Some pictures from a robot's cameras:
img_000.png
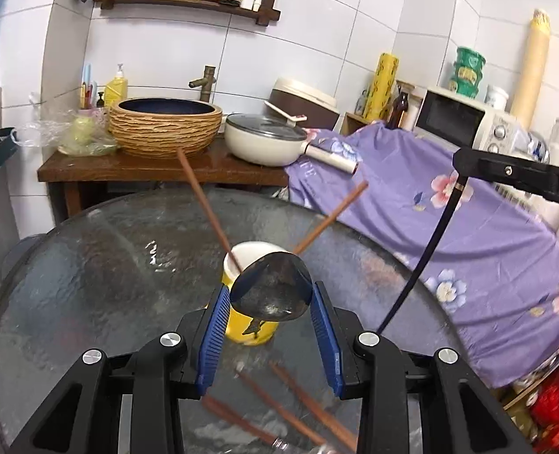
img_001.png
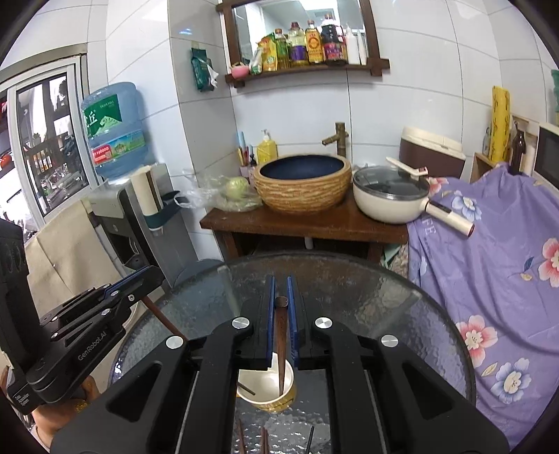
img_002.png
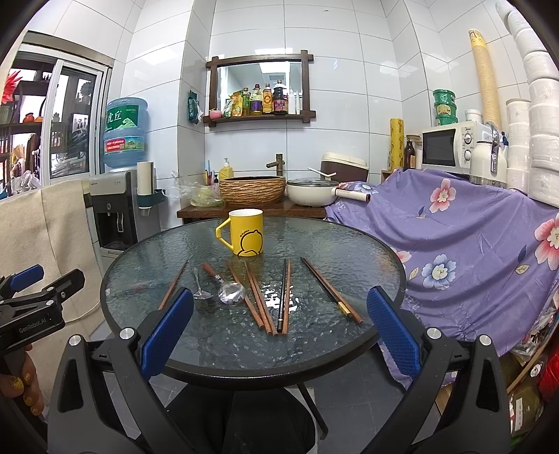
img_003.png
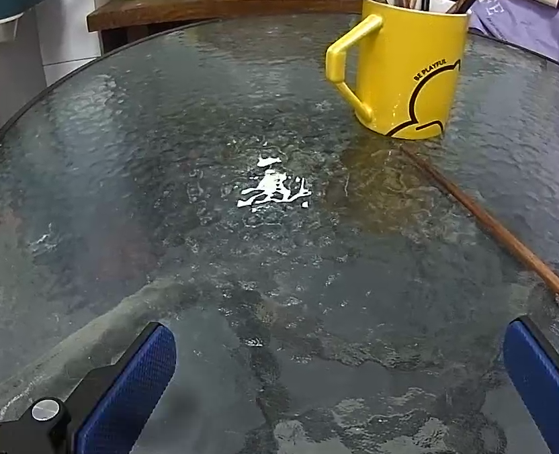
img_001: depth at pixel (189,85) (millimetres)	686
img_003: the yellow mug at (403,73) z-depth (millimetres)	271
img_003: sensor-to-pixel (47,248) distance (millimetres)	228
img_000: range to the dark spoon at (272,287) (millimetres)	129
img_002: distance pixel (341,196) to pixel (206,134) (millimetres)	1074
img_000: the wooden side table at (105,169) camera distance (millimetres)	624
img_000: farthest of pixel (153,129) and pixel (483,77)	pixel (483,77)
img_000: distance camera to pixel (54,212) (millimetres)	673
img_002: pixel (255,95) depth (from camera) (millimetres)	1264
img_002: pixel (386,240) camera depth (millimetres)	835
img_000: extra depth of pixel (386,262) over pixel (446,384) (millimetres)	512
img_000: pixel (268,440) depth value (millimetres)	220
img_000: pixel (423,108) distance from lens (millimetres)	989
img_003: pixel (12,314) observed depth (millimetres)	191
